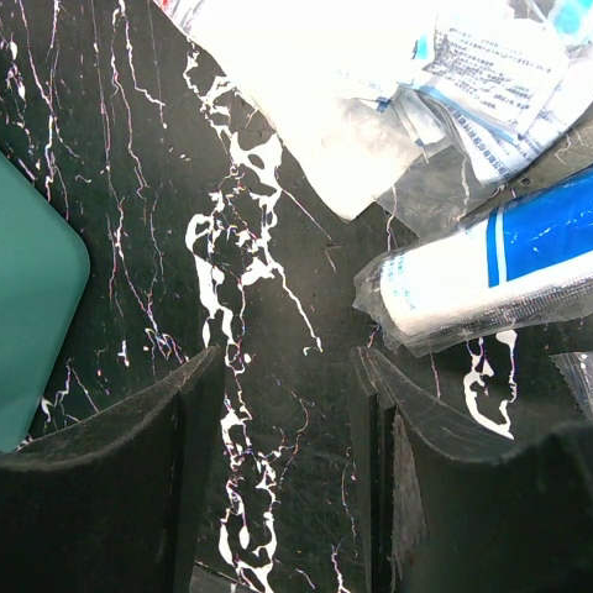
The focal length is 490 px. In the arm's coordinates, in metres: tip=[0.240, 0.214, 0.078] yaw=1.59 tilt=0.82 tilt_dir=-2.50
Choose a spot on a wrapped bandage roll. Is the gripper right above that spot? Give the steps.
Wrapped bandage roll: pixel (521, 260)
Where the gripper would land: (370, 310)
Error right in the picture ≈ 0.060 m
Error up in the picture ≈ 0.031 m
Picture right, in the arm's axes = (cos(yaw), sin(yaw)) = (cos(1.59), sin(1.59)) = (-0.019, 1.000)
Picture up, in the arm's axes = (-sin(yaw), cos(yaw)) = (-1.000, -0.019)
Move = error right × picture right + error up × picture up = 0.060 × (-0.019, 1.000) + 0.031 × (-1.000, -0.019) = (-0.032, 0.059) m
New position = tip + move = (0.240, 0.214) + (-0.032, 0.059) = (0.208, 0.273) m
Distance to move = √((-0.032)² + 0.059²) = 0.067 m
Lined up (within 0.02 m)? 0.067 ≥ 0.02, so no
